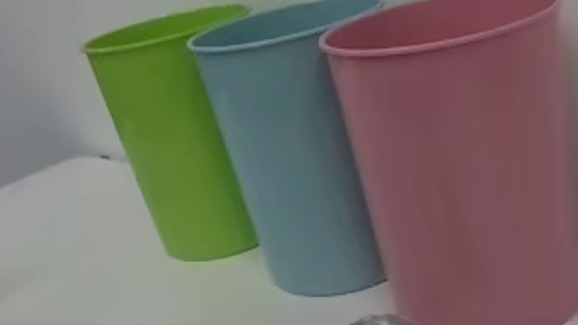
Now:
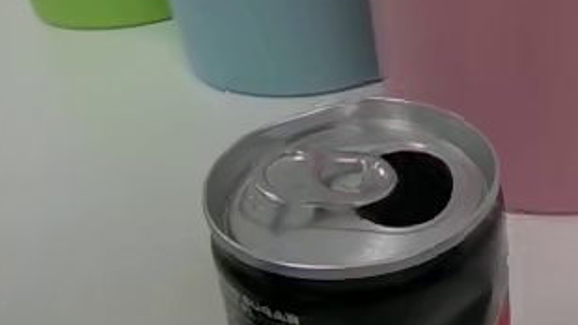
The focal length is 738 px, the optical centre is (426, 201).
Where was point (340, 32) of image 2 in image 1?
[362, 254]
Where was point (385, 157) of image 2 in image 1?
out of view
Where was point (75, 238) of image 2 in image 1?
out of view
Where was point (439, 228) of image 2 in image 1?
out of view
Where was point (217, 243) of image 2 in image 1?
out of view
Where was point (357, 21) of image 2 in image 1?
[371, 246]
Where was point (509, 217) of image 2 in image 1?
out of view
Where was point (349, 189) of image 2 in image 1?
out of view
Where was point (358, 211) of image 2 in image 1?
out of view
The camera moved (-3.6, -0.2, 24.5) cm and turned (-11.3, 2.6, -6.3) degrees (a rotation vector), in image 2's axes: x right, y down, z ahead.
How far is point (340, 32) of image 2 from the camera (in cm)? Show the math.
Match in image 1: (362, 254)
Lens distortion: small
With the camera's turn undone = (362, 254) rotated by (11.3, -2.6, 6.3) degrees = (330, 99)
Shift in y = 99 - 32 = 67 px
Pixels from centre = 99 - 201 = -102 px
Depth = (focal length · move down - pixels from centre · move ahead) / shift = (738 · (-0.2) - (-102) · 24.5) / 67 = (-147.6 - (-2499)) / 67 = 2351.4 / 67 = 35.1 cm
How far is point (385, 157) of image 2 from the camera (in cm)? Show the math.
Match in image 1: out of view, so can't triangulate
Depth ≈ 13.5 cm
